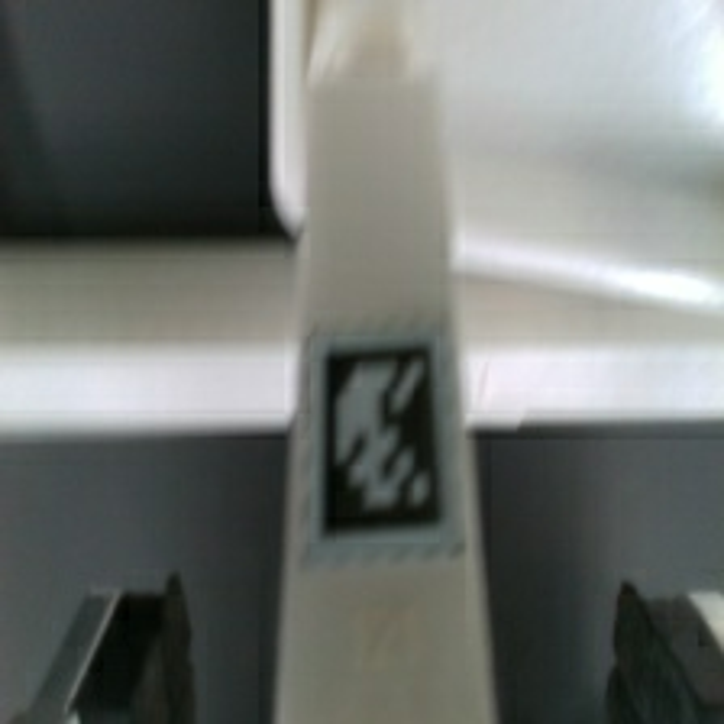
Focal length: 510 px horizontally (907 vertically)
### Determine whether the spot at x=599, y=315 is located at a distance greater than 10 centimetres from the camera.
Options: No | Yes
Yes

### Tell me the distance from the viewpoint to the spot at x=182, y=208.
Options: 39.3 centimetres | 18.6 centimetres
18.6 centimetres

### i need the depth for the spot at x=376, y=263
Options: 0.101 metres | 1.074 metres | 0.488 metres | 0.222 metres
0.101 metres

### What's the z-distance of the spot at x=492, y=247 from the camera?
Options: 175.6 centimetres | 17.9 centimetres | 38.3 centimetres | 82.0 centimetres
17.9 centimetres

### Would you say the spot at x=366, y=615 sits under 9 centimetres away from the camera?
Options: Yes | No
Yes

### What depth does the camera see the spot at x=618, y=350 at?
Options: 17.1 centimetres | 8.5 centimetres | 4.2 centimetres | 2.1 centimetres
17.1 centimetres

